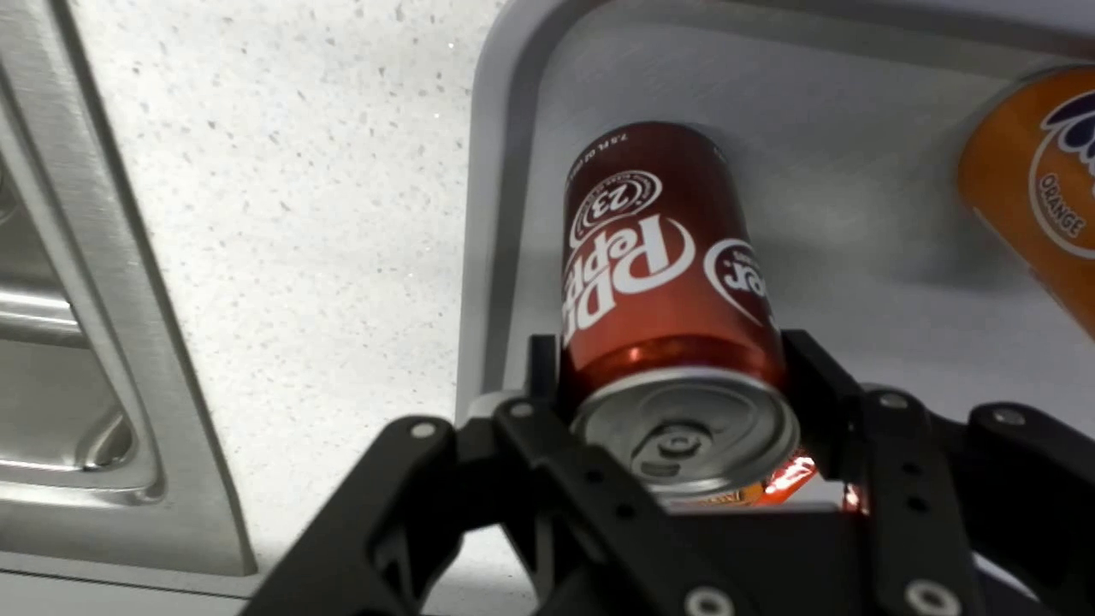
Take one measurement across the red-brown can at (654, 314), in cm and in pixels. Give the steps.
Actual size ≈ 5.1 cm
Opposite edges: (563, 334), (766, 292)
Size in the image = √((766 − 563)² + (334 − 292)²) = 207 px
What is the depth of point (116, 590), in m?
0.451
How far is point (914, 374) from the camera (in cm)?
28.0
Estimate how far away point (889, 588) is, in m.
0.071
